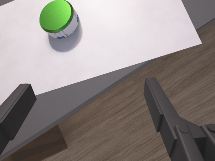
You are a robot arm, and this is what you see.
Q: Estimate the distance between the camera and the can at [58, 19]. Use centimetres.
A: 32.4
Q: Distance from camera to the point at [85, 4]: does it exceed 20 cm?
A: Yes.
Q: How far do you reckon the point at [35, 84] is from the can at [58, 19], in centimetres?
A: 15.6
